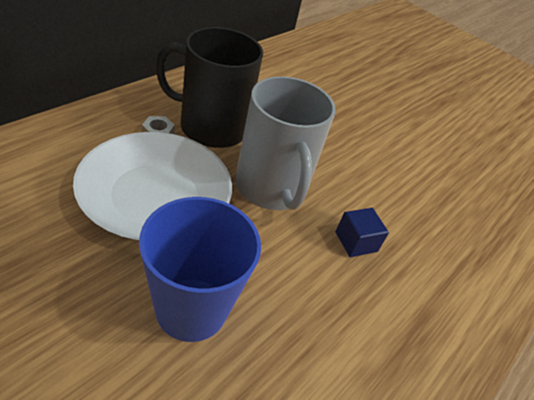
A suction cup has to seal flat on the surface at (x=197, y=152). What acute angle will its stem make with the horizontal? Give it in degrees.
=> About 56°
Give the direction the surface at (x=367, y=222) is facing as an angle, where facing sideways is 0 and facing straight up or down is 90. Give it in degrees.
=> About 90°
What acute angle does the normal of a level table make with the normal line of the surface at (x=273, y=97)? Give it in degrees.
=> About 90°
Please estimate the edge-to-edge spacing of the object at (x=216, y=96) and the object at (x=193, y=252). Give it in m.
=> About 0.176 m
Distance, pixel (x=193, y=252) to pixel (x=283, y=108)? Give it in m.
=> About 0.198 m
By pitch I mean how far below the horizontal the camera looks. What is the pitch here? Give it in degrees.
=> About 45°
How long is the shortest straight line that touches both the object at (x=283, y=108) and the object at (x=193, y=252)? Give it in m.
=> About 0.088 m
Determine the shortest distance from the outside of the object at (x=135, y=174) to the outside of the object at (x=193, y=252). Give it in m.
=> About 0.027 m
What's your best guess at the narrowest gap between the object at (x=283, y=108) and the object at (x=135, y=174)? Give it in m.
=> About 0.012 m
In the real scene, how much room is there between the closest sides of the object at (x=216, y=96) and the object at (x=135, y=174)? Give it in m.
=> About 0.024 m
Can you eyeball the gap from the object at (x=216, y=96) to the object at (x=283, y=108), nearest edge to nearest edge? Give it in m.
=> About 0.031 m
